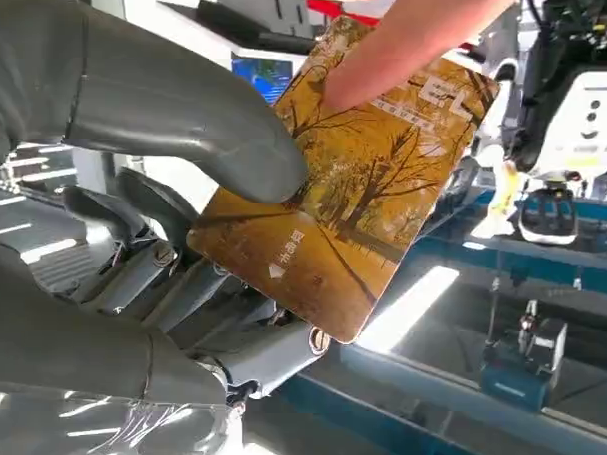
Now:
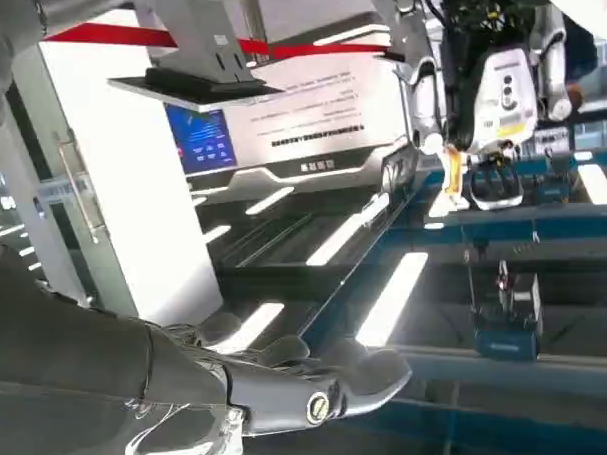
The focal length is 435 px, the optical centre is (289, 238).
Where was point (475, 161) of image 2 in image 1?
[533, 186]
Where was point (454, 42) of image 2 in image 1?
[546, 49]
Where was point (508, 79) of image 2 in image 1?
[596, 104]
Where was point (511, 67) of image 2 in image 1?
[604, 91]
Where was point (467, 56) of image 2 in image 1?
[557, 68]
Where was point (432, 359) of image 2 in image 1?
[432, 380]
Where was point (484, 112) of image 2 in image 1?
[558, 134]
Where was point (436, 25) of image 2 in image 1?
[531, 26]
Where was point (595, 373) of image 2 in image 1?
[602, 444]
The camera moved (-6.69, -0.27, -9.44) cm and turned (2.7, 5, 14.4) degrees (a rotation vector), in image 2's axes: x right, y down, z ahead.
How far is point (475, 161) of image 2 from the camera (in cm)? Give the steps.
Same point in image 1: (533, 186)
Lens distortion: small
With the camera's turn undone = (533, 186) rotated by (-2.7, -5, -14.4) degrees = (467, 157)
Disparity in x = 467 − 475 = -8 px, too small to triangulate
Depth ≈ 192.3 cm
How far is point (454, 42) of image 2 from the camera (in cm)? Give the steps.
Same point in image 1: (546, 49)
Lens distortion: small
With the camera's turn undone = (546, 49) rotated by (-2.7, -5, -14.4) degrees = (445, 30)
Disparity in y = 30 − 42 = -12 px
Pixels from centre = 30 − 238 = -208 px
Depth = (focal length × move down − pixels from centre × move ahead) / disparity = (435 × (-0.27) − (-208) × (-9.44)) / (-12) = (-117.45 − 1963.52) / (-12) = -2080.97 / (-12) = 173.4 cm
